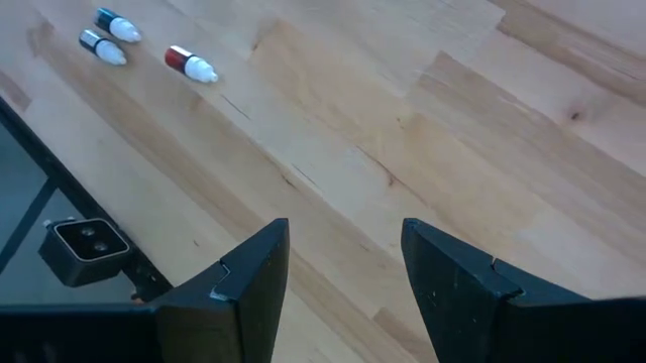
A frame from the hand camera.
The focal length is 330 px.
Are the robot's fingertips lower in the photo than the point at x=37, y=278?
no
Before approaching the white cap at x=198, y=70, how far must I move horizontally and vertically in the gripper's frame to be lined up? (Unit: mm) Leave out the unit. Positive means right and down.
[-109, -46]
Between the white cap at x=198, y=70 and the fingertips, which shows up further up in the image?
the white cap at x=198, y=70
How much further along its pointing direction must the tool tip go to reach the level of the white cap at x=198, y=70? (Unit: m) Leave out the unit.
0.180
